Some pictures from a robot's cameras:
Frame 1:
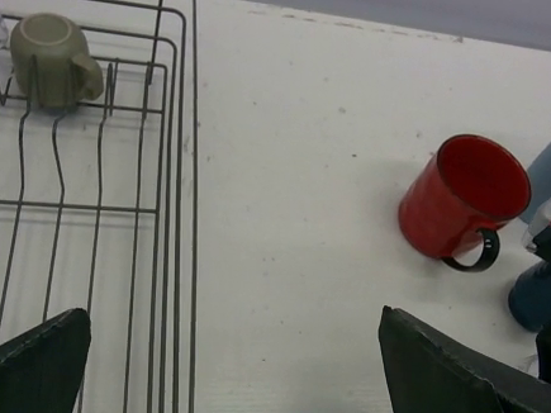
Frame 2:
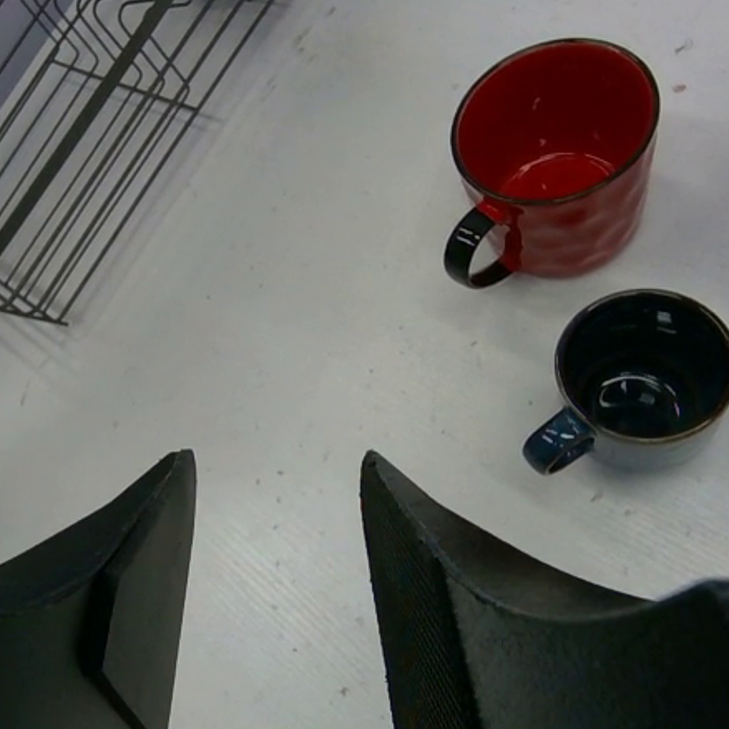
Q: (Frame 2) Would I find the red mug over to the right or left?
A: Right.
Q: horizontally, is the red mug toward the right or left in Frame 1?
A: Right.
